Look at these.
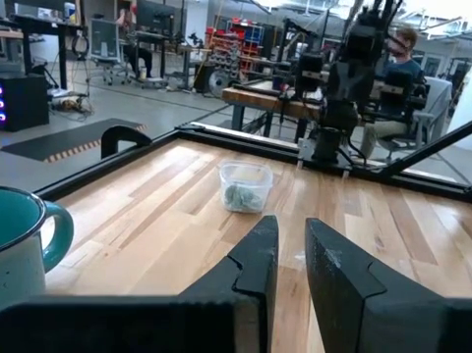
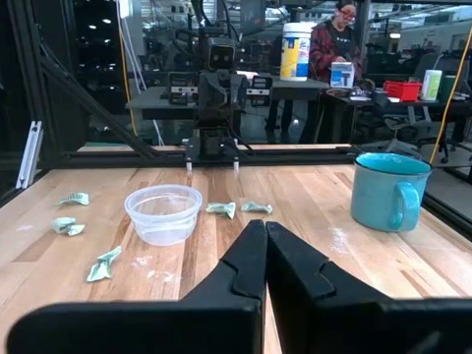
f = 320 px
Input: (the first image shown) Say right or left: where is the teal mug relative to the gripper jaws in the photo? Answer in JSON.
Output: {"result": "left"}
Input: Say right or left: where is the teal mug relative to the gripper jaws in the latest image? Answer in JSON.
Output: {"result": "right"}
